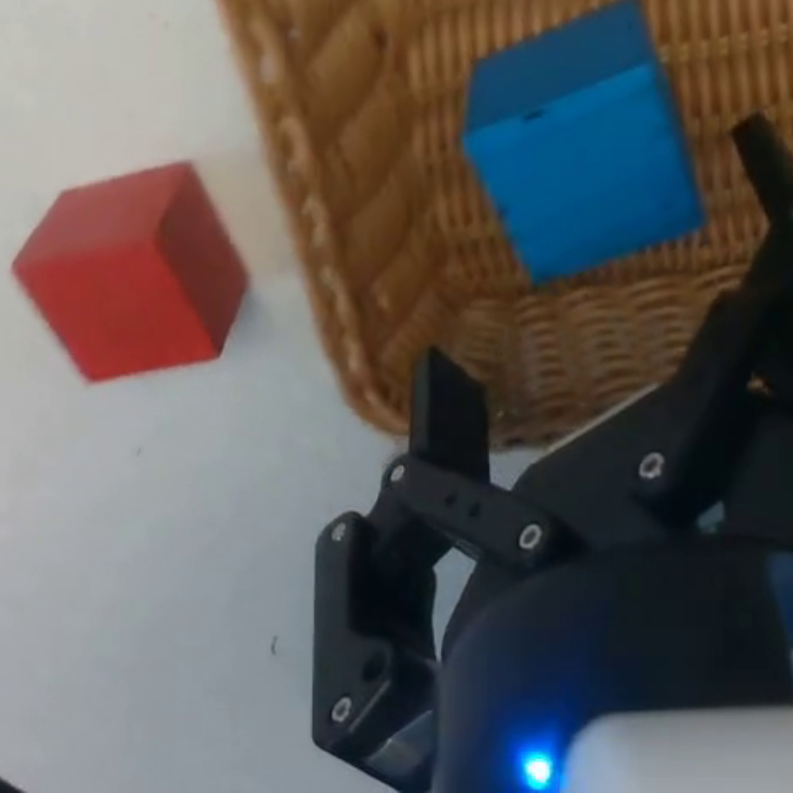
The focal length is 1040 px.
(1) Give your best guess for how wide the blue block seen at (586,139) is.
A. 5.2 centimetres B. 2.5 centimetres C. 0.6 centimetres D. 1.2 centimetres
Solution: A
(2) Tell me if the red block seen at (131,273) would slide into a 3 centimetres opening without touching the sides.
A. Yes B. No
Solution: B
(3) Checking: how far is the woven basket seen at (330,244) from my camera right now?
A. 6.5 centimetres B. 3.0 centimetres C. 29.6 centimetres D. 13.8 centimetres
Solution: C
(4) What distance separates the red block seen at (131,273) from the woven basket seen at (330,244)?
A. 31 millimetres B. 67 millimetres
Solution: B
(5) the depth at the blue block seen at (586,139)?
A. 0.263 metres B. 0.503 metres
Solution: A
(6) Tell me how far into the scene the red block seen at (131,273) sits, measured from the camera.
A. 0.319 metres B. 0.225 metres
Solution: A
